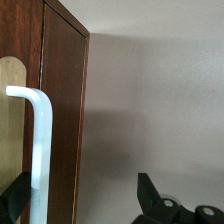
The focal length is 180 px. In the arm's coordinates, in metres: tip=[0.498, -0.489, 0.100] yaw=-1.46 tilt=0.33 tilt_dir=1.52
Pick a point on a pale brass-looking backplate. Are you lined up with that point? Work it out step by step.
Pale brass-looking backplate: pixel (8, 126)
Spot straight below the gripper: (112, 153)
Offset right in the image ≈ -0.044 m
Offset up in the image ≈ 0.055 m
Image right, in the arm's axes = (cos(yaw), sin(yaw)) = (cos(-1.46), sin(-1.46)) = (0.111, -0.994)
Image up, in the arm's axes = (-sin(yaw), cos(yaw)) = (0.994, 0.111)
Move = offset right × image right + offset up × image up = -0.044 × (0.111, -0.994) + 0.055 × (0.994, 0.111) = (0.050, 0.050) m
Target = tip + move = (0.498, -0.489) + (0.050, 0.050) = (0.548, -0.439) m
Distance to move = √(0.050² + 0.050²) = 0.071 m
Lined up (within 0.02 m)? 0.071 ≥ 0.02, so no
